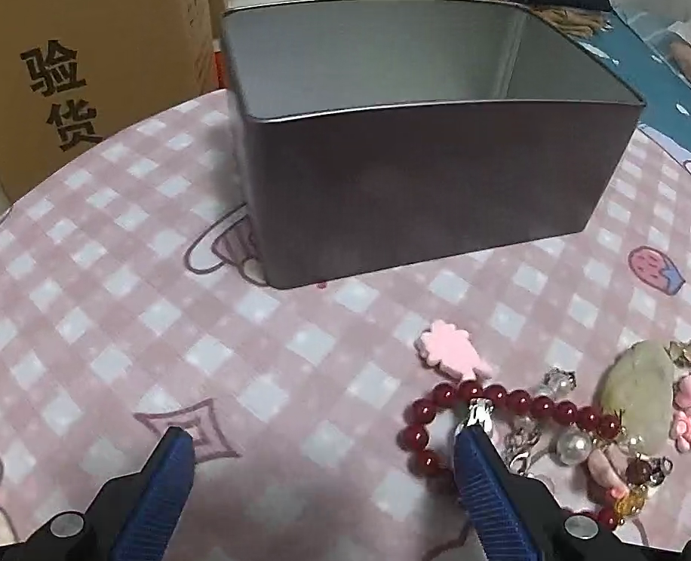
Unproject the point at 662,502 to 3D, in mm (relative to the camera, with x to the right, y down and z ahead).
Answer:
(107, 71, 116)

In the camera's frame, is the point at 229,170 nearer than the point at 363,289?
No

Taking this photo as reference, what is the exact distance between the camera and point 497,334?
6.07 inches

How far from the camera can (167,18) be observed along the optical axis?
59.8 centimetres

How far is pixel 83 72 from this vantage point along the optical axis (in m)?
0.63

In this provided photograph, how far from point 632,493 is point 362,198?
12.1 cm

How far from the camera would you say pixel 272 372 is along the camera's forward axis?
14.1cm

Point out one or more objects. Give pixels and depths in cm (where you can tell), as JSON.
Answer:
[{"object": "cardboard box", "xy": [78, 59], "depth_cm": 60.4}, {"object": "pink charm", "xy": [690, 412], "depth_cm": 13.2}, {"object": "dark red bead bracelet", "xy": [427, 412]}, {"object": "pink hair clip", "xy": [449, 356], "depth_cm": 14.6}, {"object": "open grey metal tin", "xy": [423, 187], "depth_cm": 14.0}, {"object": "pale green stone pendant", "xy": [637, 397], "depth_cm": 13.0}]

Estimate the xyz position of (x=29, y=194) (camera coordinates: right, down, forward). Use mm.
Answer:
(-156, -46, 191)

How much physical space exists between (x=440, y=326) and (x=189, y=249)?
0.10 metres

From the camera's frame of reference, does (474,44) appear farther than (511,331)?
Yes

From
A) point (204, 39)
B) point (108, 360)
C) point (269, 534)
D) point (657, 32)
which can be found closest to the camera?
point (269, 534)

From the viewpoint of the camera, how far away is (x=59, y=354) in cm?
14.0

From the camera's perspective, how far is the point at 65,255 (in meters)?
0.17

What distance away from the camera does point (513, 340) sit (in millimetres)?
153

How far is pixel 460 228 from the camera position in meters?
0.16

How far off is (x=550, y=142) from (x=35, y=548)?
172 millimetres

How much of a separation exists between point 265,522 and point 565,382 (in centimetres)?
10.6
